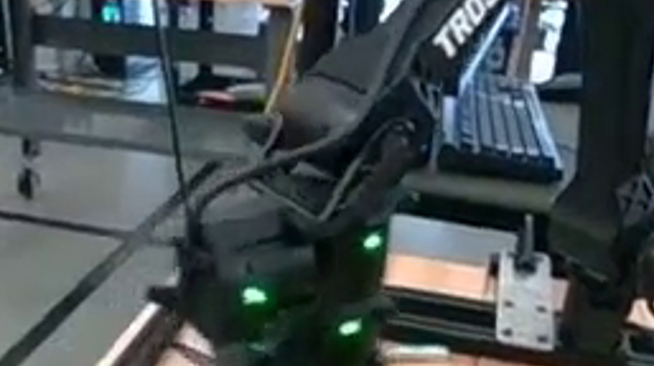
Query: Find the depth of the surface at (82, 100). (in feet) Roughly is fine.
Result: 12 feet
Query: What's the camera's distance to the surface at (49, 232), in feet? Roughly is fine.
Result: 11 feet
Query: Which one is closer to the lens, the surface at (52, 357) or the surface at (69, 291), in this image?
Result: the surface at (52, 357)
